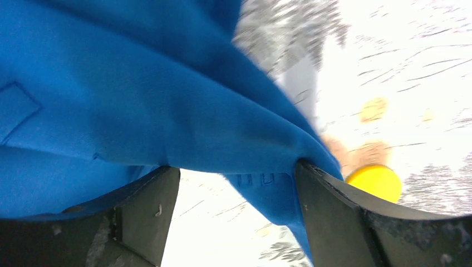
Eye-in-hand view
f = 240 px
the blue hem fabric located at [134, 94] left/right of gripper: left
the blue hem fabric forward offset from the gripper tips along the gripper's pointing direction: 2 centimetres
